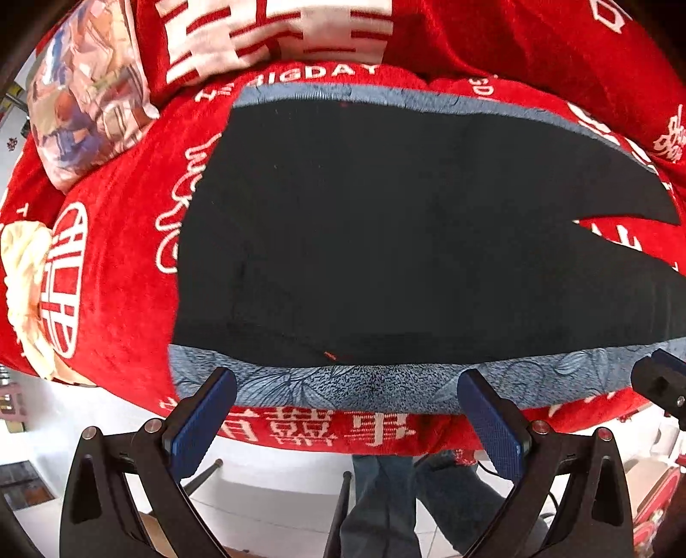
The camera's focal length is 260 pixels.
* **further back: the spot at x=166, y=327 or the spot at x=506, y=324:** The spot at x=166, y=327
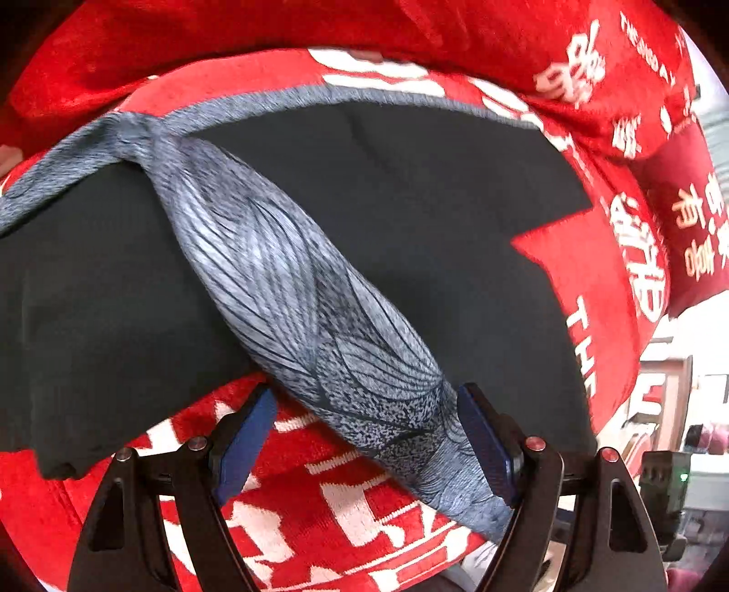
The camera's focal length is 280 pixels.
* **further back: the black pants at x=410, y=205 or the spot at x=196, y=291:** The black pants at x=410, y=205
